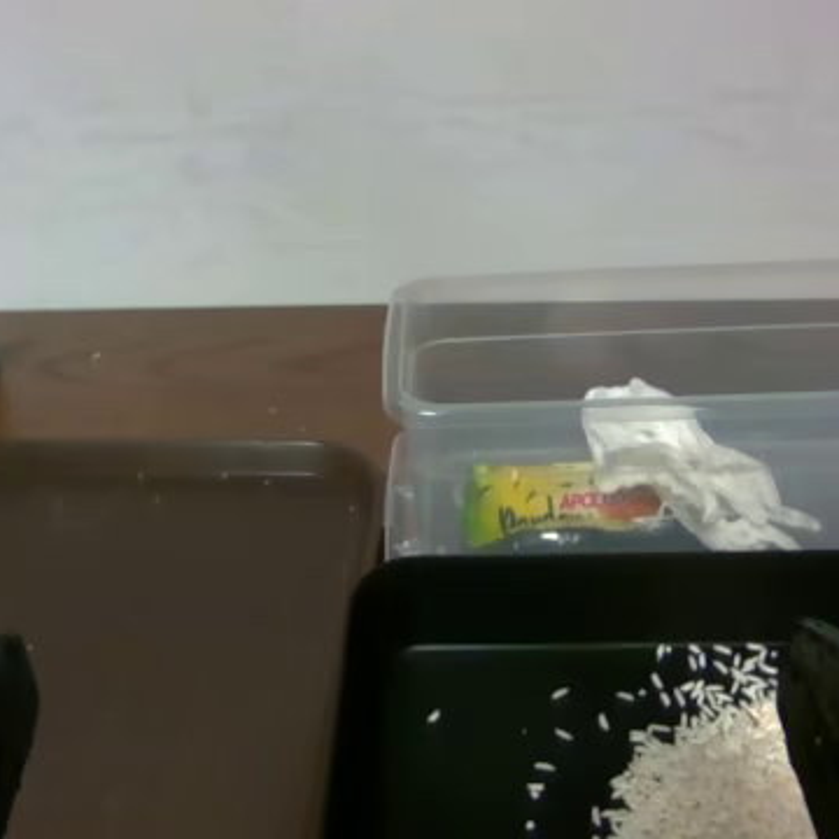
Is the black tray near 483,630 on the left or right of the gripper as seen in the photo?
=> right
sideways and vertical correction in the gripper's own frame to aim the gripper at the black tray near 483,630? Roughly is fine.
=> 4 cm right, then 13 cm down
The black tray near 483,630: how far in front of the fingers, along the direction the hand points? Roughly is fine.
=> 17 cm
